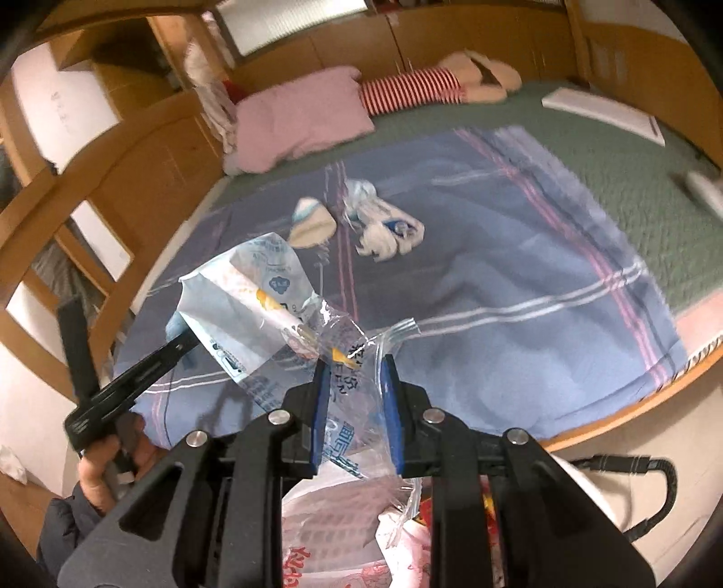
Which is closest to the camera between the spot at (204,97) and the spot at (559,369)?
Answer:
the spot at (559,369)
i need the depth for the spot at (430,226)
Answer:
0.398 m
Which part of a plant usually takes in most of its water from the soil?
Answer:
The roots
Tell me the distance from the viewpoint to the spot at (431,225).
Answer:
0.399 m
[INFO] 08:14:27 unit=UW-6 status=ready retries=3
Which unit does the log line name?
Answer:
UW-6
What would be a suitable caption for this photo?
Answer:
A black gripper holds a plastic wrapper in front of a bed.
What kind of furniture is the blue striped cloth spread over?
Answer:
A wooden-framed bed
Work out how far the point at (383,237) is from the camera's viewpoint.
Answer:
0.368 m
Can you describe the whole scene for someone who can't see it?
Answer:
A black gripper holds a clear and white plastic wrapper above a bag with red markings. Behind it is a wooden-framed bed with a blue striped cloth, a few small items, a pink pillow and a red-and-white striped object. A hand on the left is holding a second black device.
